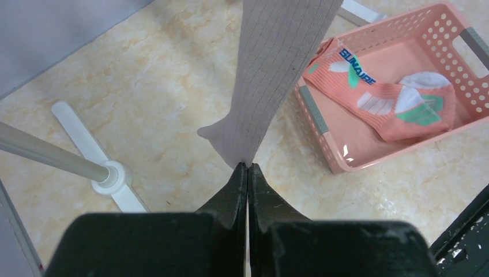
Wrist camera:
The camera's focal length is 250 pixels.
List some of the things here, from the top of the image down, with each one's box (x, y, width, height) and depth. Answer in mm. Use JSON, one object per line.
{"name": "pink plastic basket", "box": [295, 2, 194, 172], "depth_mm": 477}
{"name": "pink sock", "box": [303, 38, 152, 104], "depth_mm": 407}
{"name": "white metal stand", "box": [0, 102, 148, 110], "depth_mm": 391}

